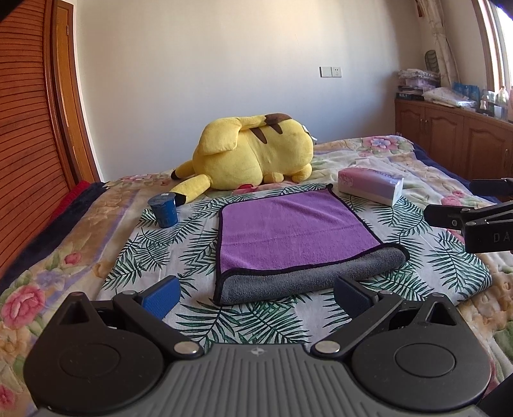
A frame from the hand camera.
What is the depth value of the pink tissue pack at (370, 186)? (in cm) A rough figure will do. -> ~50 cm.
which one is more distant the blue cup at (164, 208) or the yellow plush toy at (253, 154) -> The yellow plush toy.
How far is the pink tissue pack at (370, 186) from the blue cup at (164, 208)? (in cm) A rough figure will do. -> ~46 cm.
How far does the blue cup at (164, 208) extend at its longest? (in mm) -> ~78 mm.
